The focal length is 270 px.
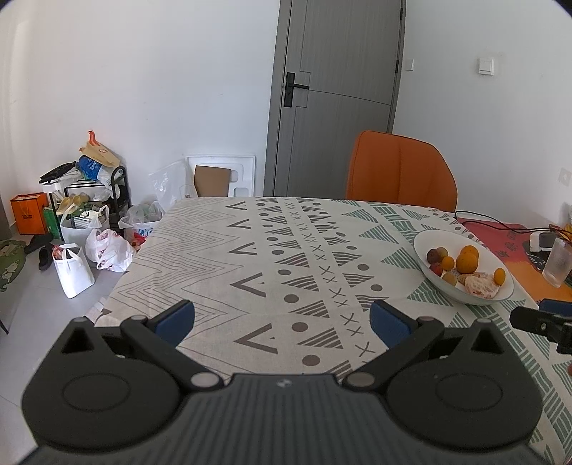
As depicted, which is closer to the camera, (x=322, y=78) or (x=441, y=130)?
(x=441, y=130)

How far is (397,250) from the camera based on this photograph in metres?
0.446

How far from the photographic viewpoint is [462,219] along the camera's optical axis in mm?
640

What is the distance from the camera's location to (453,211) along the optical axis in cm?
86.5

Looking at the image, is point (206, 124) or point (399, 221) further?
point (206, 124)

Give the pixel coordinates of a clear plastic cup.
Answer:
(557, 263)

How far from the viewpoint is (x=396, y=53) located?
1.425m

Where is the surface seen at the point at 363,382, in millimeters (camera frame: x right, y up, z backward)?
(20, -36, -58)

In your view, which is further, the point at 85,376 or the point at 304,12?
the point at 304,12

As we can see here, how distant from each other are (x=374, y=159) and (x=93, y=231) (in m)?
1.472

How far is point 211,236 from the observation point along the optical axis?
438 millimetres

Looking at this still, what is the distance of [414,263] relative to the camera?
0.417 metres

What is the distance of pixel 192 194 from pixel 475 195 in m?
1.591

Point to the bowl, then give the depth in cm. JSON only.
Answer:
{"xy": [454, 288], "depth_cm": 30.7}

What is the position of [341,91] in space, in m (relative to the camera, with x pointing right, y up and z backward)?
(0.376, 0.981, -1.544)

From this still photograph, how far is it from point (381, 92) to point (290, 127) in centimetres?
70.5

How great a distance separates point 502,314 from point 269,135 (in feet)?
5.292

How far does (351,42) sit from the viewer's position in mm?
1368

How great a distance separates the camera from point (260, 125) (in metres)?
1.606

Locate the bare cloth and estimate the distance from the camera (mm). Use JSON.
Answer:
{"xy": [286, 250], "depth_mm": 409}
